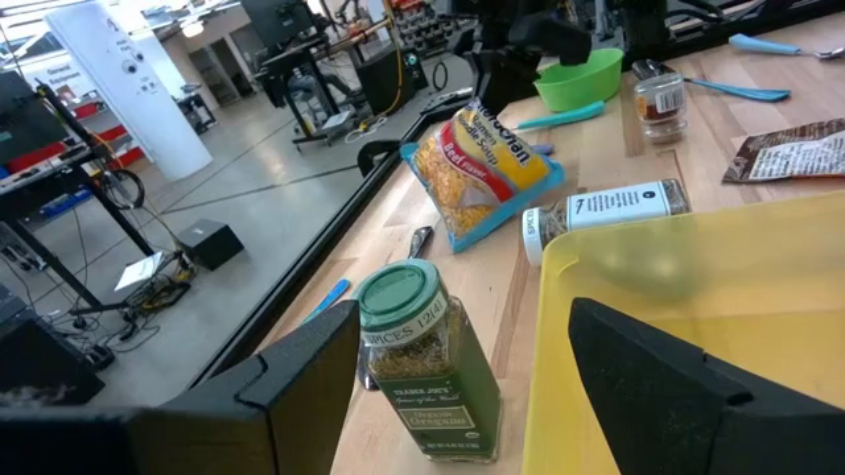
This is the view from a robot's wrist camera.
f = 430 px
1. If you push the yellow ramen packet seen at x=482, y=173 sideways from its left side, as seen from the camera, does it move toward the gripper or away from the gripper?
away from the gripper
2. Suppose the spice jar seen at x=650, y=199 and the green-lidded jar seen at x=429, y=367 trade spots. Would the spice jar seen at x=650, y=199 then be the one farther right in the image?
no
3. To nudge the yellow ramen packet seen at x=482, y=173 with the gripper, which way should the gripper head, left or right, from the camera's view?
right
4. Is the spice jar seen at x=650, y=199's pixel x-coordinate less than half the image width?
no
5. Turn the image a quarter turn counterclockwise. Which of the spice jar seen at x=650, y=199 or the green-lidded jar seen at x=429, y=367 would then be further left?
the spice jar
